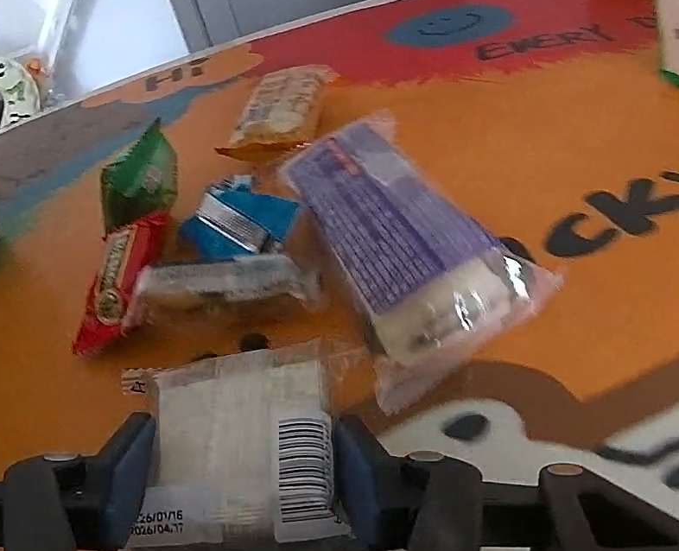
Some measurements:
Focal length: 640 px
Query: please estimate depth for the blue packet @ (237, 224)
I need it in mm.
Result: 233 mm
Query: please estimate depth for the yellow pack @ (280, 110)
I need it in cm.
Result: 31.1 cm
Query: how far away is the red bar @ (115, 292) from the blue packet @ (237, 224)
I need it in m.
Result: 0.051 m
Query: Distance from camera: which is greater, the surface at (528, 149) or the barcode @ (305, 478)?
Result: the surface at (528, 149)
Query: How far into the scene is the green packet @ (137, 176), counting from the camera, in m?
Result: 0.260 m
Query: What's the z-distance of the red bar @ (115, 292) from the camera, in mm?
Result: 225 mm
